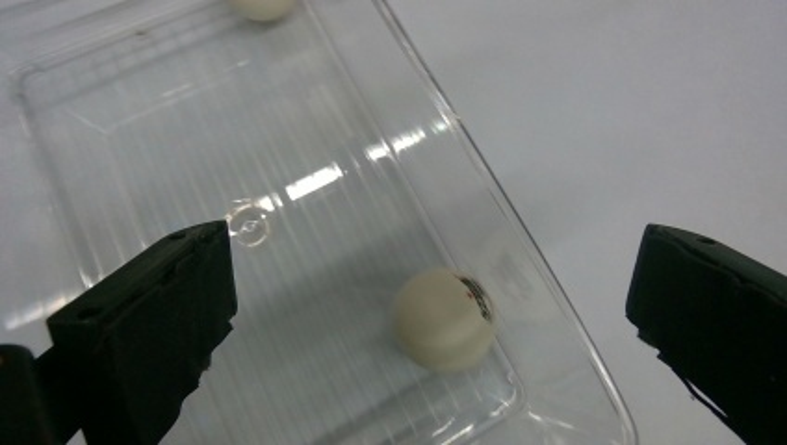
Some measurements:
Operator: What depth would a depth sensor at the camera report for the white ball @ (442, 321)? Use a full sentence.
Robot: As far as I can tell, the white ball @ (442, 321) is 163 mm from the camera.
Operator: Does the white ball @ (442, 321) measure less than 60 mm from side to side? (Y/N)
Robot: Y
